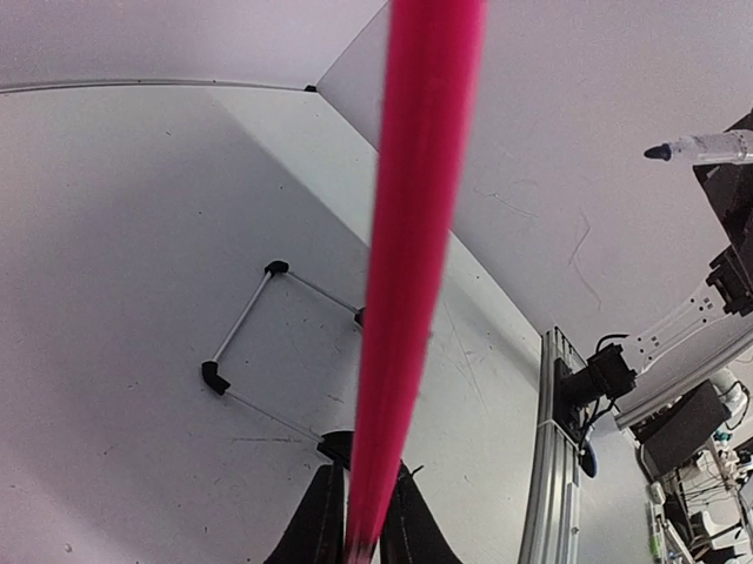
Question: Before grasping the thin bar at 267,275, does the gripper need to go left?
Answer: yep

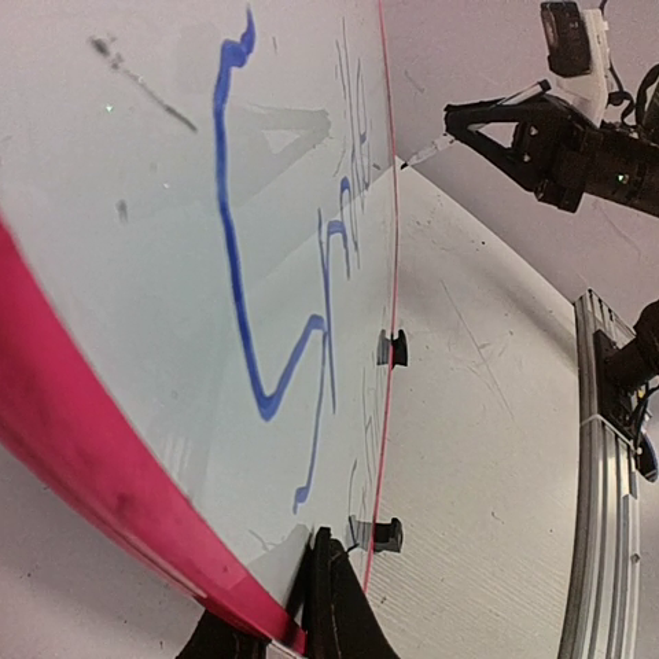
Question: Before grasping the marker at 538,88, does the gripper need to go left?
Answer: nope

